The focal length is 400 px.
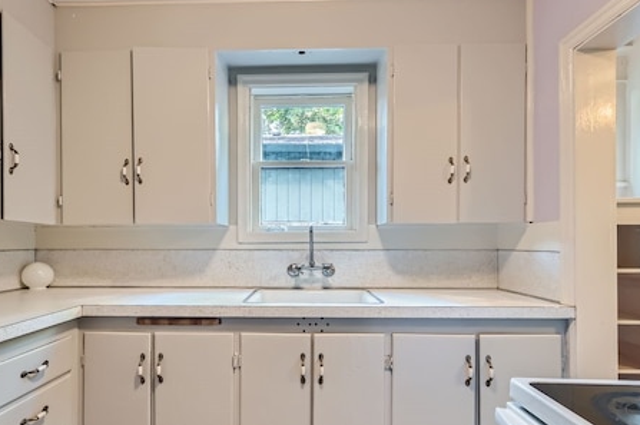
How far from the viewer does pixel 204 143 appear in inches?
76.9

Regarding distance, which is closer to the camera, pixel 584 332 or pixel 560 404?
pixel 560 404

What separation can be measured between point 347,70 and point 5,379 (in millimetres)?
2112

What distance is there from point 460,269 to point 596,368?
2.59 ft

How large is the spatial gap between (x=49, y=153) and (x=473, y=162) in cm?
204

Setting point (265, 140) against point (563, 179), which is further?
point (265, 140)

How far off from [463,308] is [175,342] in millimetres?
1196

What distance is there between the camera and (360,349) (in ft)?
5.28

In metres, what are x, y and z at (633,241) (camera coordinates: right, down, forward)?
(1.60, 0.16, 2.11)

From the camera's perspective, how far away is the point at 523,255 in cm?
203

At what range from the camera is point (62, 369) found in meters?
1.49

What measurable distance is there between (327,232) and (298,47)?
0.98 meters

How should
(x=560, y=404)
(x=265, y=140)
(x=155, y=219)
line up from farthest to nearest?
(x=265, y=140)
(x=155, y=219)
(x=560, y=404)

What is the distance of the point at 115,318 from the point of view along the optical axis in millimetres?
1615

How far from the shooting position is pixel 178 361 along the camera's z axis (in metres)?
1.59

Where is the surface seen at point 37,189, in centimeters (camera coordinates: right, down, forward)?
(-130, -10, 178)

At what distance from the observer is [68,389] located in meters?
1.52

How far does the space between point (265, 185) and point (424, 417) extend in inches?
58.4

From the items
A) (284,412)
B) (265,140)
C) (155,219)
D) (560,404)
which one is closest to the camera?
(560,404)

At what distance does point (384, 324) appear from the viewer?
164 centimetres

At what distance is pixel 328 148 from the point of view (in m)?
2.41

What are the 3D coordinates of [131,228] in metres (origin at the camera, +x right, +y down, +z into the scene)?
(-1.09, 0.10, 2.22)
